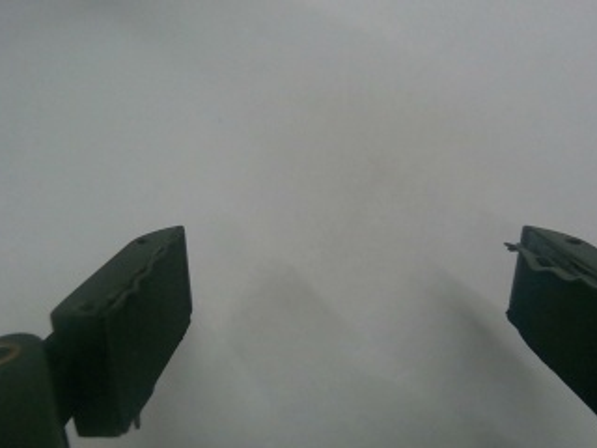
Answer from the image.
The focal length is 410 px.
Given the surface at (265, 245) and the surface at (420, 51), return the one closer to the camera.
the surface at (265, 245)
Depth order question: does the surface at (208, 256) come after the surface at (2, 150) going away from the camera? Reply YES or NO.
NO
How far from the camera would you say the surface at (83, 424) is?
~6.6 cm
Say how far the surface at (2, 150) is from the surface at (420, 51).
~16.4 cm
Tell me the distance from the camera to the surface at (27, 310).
~12.2 cm
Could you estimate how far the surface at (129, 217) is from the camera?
~13.5 cm
